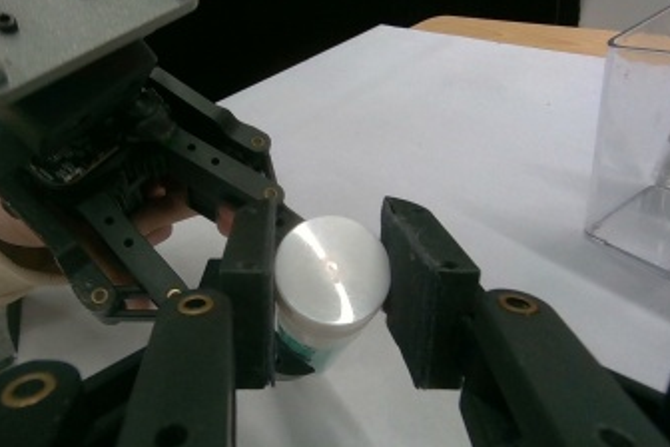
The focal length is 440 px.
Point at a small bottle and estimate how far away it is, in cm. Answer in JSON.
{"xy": [334, 270], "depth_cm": 9.1}
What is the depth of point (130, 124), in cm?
15.3
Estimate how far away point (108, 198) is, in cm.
14.5
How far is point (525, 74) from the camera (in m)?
0.376
